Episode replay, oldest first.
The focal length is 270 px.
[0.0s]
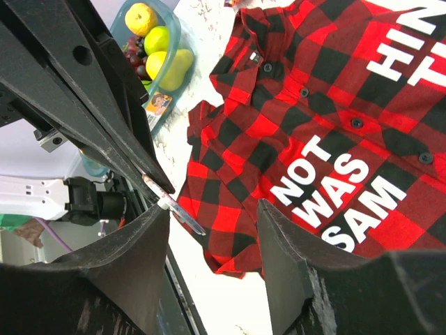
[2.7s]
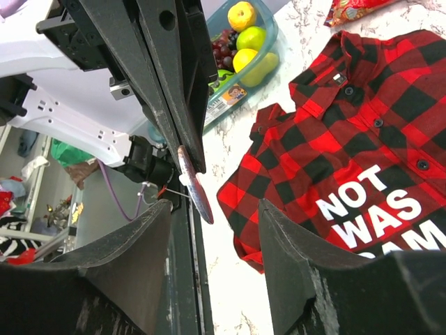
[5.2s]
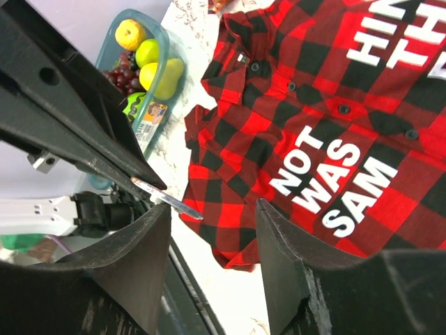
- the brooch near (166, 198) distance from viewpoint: 14.5cm
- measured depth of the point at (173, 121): 56.9cm
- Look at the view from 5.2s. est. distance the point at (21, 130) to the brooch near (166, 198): 8.0cm
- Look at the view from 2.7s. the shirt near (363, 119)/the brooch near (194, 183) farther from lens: The shirt
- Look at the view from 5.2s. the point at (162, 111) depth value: 55.1cm
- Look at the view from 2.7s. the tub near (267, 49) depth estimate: 48.6cm
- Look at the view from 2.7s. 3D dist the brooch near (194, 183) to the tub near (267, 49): 42.8cm
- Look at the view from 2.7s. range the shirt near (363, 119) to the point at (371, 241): 17.3cm
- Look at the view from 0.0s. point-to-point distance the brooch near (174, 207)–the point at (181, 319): 43.0cm
